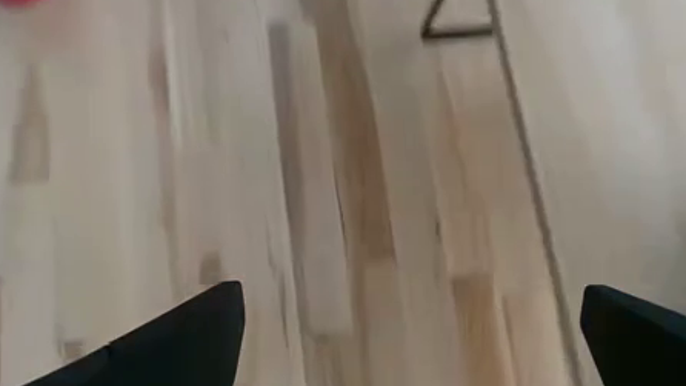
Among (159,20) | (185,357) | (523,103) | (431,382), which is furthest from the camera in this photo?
(159,20)

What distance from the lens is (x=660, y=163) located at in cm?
30.5

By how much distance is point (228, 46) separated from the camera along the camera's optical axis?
45.6 centimetres

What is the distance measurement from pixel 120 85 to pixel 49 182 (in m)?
0.10

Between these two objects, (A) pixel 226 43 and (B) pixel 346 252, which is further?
(A) pixel 226 43

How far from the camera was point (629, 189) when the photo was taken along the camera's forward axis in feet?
0.98

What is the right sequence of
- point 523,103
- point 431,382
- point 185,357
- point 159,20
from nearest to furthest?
point 185,357 < point 523,103 < point 431,382 < point 159,20

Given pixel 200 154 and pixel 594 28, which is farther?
pixel 200 154

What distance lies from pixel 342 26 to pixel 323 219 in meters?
0.18

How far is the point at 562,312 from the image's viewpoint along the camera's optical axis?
0.28m

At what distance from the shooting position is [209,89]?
44.5 cm

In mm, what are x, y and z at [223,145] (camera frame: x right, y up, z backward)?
(-100, 40, -434)

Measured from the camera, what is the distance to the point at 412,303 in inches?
16.36

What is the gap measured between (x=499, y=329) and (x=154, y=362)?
0.39m

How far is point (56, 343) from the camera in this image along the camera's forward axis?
0.39 meters

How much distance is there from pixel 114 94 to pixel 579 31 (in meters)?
0.37

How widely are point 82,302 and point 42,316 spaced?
0.096 ft

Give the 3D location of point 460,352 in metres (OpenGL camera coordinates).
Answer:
(0.100, -0.135, -0.409)

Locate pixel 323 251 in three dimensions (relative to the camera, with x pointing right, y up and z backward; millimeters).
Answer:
(-15, -49, -420)

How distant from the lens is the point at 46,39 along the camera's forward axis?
0.44m

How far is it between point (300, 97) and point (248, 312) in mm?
191

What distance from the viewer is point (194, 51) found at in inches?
17.81

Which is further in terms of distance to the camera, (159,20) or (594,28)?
(159,20)
